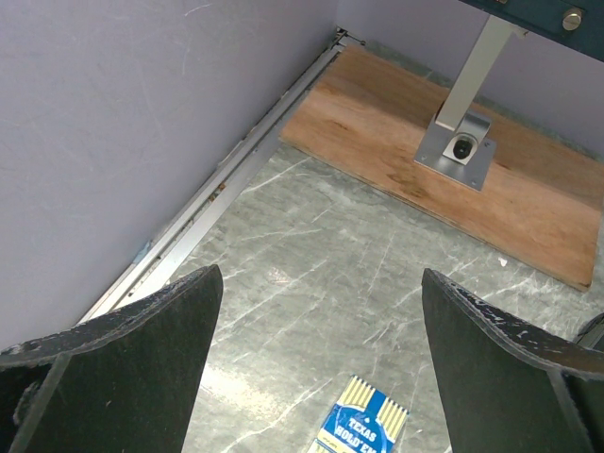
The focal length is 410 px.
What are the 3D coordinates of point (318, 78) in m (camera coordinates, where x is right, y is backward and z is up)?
(0.027, -0.635, 0.230)

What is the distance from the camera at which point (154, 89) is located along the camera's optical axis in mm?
375

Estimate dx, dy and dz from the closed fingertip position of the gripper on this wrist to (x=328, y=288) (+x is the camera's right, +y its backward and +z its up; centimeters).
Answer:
(2.4, -30.8, -5.1)

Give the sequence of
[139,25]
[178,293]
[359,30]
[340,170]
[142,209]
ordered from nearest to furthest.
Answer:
[178,293]
[139,25]
[142,209]
[340,170]
[359,30]

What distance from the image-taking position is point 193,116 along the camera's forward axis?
0.45 meters

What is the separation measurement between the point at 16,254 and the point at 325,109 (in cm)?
38.9

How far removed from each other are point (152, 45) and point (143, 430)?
13.00 inches

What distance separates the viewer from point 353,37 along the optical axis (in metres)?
0.68

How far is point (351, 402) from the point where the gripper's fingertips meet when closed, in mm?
278

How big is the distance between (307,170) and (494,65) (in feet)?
1.10

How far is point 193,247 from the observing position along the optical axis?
0.47m

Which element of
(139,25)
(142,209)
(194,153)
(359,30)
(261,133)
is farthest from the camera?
(359,30)

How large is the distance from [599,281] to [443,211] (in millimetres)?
224

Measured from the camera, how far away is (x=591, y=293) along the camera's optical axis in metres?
0.48

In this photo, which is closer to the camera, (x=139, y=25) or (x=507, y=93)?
(x=139, y=25)

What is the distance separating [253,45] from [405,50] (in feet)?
0.97

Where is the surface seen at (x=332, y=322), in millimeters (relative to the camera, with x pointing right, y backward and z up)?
(34, -439, -104)

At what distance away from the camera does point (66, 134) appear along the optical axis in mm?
319

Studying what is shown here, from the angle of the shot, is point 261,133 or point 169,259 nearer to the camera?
point 169,259

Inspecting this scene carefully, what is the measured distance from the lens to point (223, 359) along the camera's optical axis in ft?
1.35

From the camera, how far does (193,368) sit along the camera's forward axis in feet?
0.41

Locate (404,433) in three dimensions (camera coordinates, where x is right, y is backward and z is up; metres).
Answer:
(0.101, -0.391, -0.205)

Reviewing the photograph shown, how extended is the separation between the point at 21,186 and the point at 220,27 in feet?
0.76

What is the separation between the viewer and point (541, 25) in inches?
9.91

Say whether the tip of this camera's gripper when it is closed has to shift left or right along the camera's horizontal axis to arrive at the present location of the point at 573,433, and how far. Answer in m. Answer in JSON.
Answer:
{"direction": "right", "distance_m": 0.031}

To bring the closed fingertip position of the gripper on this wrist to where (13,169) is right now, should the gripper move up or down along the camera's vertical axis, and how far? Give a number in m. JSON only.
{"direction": "up", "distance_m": 0.058}
